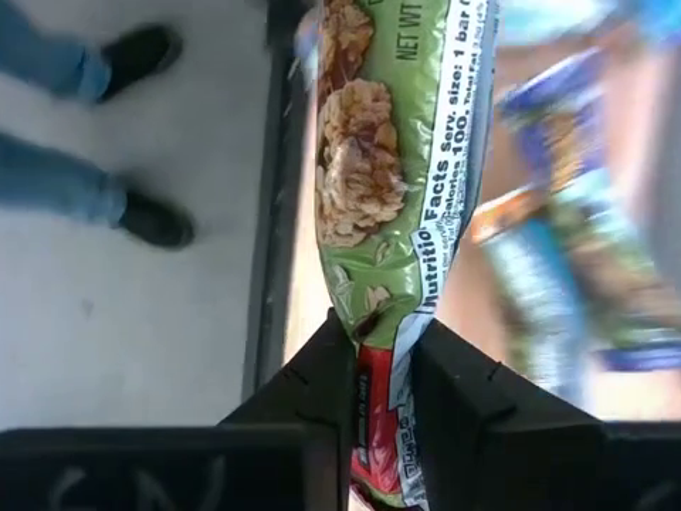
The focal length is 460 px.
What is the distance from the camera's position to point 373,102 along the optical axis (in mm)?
75

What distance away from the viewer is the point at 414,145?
2.97 inches

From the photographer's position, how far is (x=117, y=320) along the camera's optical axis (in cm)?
99.5

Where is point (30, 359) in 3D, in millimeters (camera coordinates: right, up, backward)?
(-699, -235, -1040)

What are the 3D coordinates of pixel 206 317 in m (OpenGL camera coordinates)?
(-0.280, -0.128, -0.968)

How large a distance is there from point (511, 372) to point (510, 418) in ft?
0.051

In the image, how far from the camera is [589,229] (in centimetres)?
20.0

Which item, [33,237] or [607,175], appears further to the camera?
[33,237]

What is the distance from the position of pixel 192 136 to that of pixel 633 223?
2.922 ft

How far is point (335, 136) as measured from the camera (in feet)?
0.257

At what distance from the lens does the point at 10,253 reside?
1014 millimetres

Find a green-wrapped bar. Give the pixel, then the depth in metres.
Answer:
[389, 186], 0.077 metres

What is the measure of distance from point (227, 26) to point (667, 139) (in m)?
0.899

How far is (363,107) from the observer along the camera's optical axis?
0.075 metres

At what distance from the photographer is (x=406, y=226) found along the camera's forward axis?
78mm

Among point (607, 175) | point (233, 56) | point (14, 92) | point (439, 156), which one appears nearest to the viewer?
point (439, 156)

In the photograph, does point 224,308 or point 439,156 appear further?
point 224,308

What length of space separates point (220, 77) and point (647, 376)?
0.906 m
